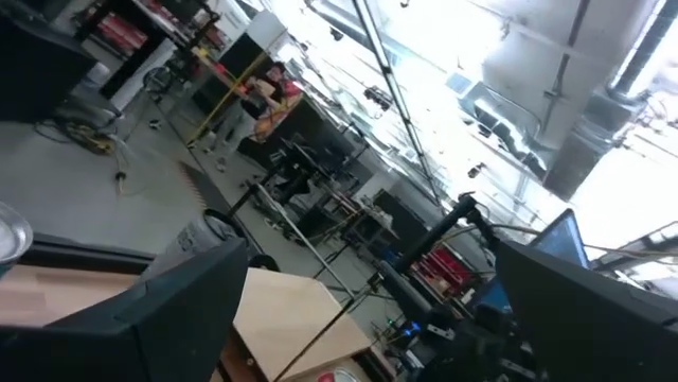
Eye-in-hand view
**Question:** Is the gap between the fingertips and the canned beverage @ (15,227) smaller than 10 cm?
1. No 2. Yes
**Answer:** 1

